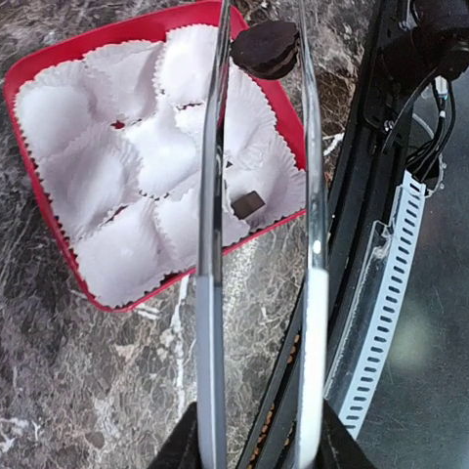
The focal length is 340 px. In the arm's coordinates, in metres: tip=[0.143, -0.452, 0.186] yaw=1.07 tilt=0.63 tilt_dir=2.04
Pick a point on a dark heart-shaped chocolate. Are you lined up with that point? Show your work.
Dark heart-shaped chocolate: pixel (264, 49)
Where the gripper would land if it went straight down: (258, 413)
Gap right in the picture ≈ 0.008 m
Gap up in the picture ≈ 0.124 m
Picture right, in the arm's axes = (cos(yaw), sin(yaw)) = (cos(1.07), sin(1.07)) = (0.480, 0.877)
Picture up, in the arm's axes = (-sin(yaw), cos(yaw)) = (-0.877, 0.480)
Move = gap right * picture right + gap up * picture up = 0.008 * (0.480, 0.877) + 0.124 * (-0.877, 0.480) = (-0.105, 0.067) m
Target = tip + move = (0.143, -0.452) + (-0.105, 0.067) = (0.038, -0.385) m
Distance to move = sqrt((-0.105)^2 + 0.067^2) = 0.125 m
Lined up (within 0.02 m)? 0.125 >= 0.02, so no
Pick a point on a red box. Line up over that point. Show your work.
Red box: pixel (149, 26)
Where the gripper would land if it went straight down: (258, 413)
Gap right in the picture ≈ -0.033 m
Gap up in the picture ≈ 0.227 m
Picture right, in the arm's axes = (cos(yaw), sin(yaw)) = (cos(1.07), sin(1.07)) = (0.480, 0.877)
Picture up, in the arm's axes = (-sin(yaw), cos(yaw)) = (-0.877, 0.480)
Move = gap right * picture right + gap up * picture up = -0.033 * (0.480, 0.877) + 0.227 * (-0.877, 0.480) = (-0.215, 0.080) m
Target = tip + move = (0.143, -0.452) + (-0.215, 0.080) = (-0.072, -0.372) m
Distance to move = sqrt((-0.215)^2 + 0.080^2) = 0.229 m
Already lined up (within 0.02 m)? 0.229 >= 0.02, so no
